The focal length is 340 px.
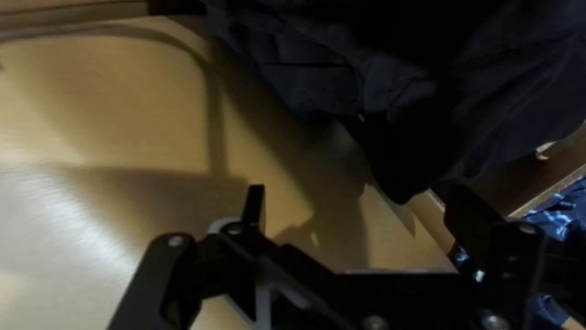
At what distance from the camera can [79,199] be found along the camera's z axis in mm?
164

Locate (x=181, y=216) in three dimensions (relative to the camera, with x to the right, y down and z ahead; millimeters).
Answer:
(-63, 28, 187)

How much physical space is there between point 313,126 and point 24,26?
0.220 m

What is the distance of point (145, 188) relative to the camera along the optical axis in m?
0.183

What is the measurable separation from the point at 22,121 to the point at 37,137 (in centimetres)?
1.1

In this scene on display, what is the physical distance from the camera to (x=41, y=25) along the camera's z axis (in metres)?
0.188

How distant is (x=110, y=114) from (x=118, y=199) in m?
0.051

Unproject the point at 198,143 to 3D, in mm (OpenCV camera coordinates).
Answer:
(-63, -15, 221)

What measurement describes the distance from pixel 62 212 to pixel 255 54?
17.6 cm

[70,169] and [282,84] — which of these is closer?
[70,169]

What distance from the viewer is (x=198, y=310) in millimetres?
113

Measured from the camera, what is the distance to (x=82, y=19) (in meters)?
0.208

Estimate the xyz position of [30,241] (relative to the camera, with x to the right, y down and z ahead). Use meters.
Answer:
(-0.124, 0.035, 0.158)

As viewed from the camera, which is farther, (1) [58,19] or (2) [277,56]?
(2) [277,56]

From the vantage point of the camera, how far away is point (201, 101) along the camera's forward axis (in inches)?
9.46

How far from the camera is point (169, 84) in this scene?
0.748 ft

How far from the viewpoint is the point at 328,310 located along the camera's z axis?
0.072 meters

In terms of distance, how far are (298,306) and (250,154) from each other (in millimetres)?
175

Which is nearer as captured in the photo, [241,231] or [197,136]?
[241,231]

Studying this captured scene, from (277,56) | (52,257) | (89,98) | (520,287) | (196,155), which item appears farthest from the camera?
(277,56)

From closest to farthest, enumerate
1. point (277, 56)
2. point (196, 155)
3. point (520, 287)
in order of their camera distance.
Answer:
point (520, 287) < point (196, 155) < point (277, 56)

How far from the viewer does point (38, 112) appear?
16.8 centimetres

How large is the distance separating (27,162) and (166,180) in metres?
0.064
